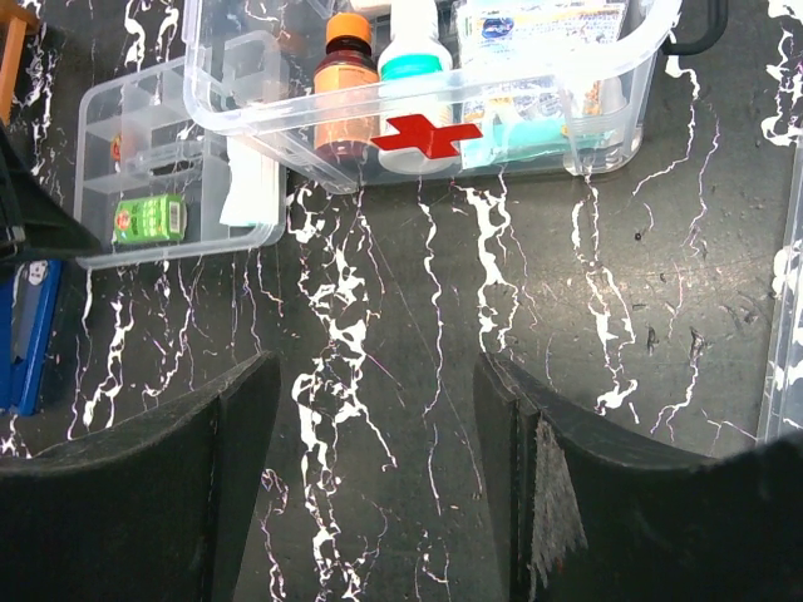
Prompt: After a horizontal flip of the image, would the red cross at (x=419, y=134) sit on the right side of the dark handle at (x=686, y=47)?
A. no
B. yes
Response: B

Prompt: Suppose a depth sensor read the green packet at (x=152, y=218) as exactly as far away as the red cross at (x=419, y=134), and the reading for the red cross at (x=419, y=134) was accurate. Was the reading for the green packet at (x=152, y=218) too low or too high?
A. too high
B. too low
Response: B

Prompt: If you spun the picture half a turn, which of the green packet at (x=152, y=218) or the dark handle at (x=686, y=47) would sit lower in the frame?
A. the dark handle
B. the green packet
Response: A

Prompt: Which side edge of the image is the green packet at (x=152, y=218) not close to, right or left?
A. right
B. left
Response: A

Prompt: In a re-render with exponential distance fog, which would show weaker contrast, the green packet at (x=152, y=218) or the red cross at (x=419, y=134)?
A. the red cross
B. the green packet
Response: B

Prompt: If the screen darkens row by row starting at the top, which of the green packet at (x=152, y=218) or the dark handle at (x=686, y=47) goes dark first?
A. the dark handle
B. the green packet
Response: A

